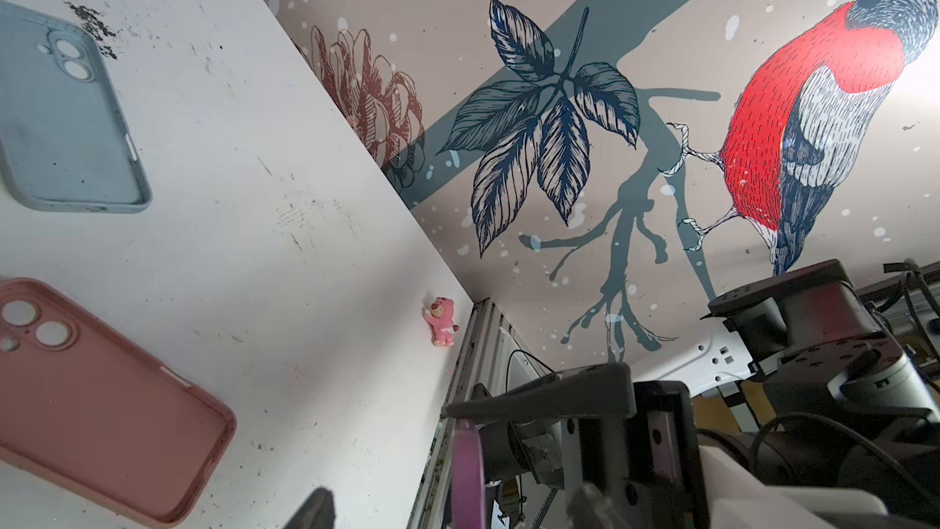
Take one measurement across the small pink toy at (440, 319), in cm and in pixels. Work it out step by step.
Actual size ≈ 6.6 cm
Edge pixels: (436, 298), (446, 347)
Apparent size = √((446 - 436)² + (347 - 298)²) = 50 px
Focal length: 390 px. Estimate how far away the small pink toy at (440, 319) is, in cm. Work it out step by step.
Depth = focal length · actual size / apparent size = 390 · 6.6 / 50 = 51.5 cm
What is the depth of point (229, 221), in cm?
35.5
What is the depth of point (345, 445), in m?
0.356
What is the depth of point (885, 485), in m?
0.149
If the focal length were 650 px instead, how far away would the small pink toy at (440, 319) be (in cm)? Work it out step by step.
Depth = focal length · actual size / apparent size = 650 · 6.6 / 50 = 85.8 cm
